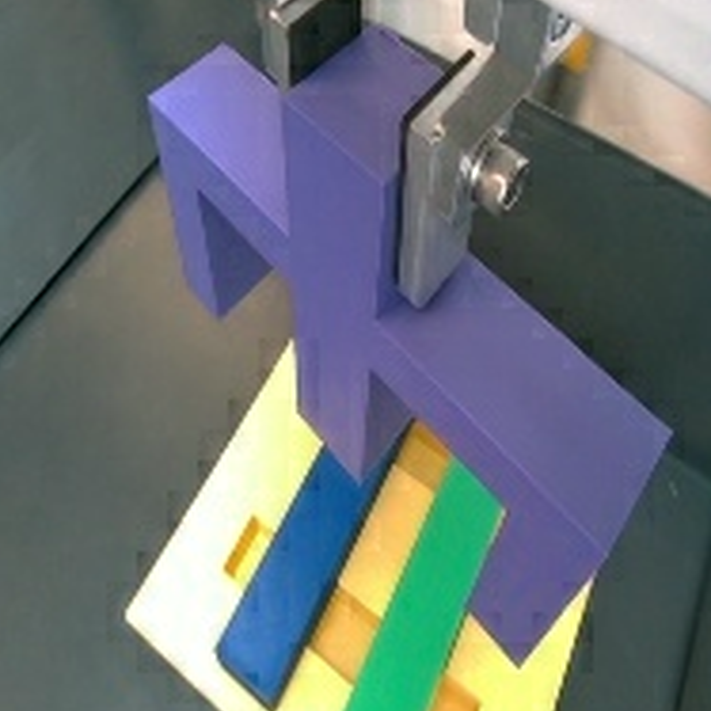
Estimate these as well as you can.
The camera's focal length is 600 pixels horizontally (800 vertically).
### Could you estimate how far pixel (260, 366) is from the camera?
About 0.480 m

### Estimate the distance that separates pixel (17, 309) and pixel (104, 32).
About 0.207 m

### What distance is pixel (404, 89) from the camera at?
About 0.126 m

